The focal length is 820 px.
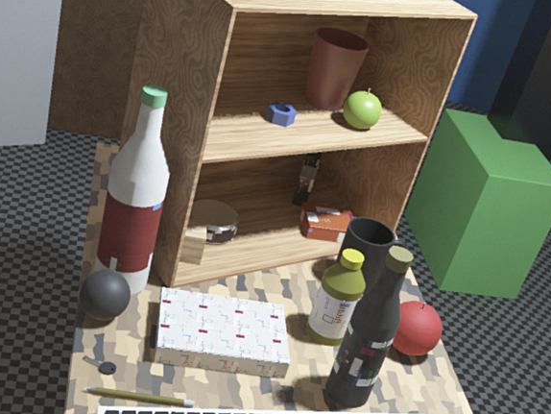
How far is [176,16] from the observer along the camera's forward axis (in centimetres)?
108.1

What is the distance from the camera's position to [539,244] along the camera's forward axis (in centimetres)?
274.3

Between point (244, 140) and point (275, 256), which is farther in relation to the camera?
point (275, 256)

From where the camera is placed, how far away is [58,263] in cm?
243.1

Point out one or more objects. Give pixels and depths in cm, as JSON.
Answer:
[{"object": "box", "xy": [306, 178], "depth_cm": 143.4}, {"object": "bottle", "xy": [369, 334], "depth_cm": 100.8}, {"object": "pen", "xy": [141, 397], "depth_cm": 99.2}]

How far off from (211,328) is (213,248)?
0.716ft

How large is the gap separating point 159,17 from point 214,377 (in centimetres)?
48.8

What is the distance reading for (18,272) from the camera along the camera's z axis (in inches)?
92.78

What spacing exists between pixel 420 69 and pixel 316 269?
36.7 cm

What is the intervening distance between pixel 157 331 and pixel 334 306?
24.3 centimetres

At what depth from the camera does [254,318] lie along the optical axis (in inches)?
44.64

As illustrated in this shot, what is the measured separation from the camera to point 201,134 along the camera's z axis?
1064 millimetres

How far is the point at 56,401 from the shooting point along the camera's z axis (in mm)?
1993

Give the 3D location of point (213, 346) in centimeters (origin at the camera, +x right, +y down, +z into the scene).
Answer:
(-8.0, 18.1, 106.6)

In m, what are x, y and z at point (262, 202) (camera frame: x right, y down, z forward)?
(-0.023, -0.008, 1.445)

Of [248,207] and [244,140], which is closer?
[244,140]

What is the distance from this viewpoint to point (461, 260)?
8.986 feet

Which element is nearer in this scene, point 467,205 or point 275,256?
point 275,256
